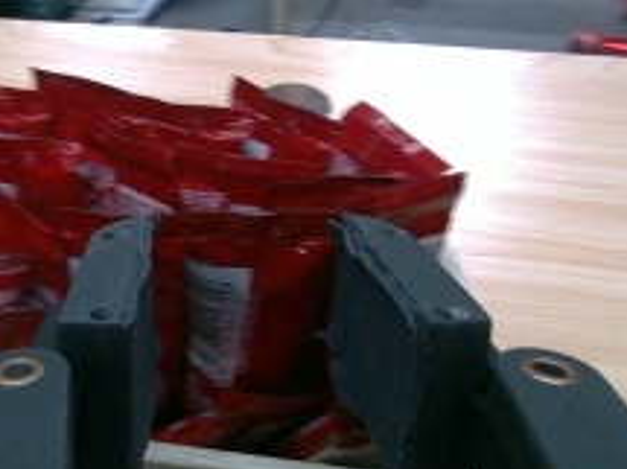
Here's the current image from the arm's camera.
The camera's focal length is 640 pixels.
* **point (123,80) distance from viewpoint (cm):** 41.2
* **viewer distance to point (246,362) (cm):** 10.4
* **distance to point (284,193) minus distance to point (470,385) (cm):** 2.6
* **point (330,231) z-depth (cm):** 9.8
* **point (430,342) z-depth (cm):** 7.6
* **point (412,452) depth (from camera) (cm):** 8.1
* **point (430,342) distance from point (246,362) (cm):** 3.8
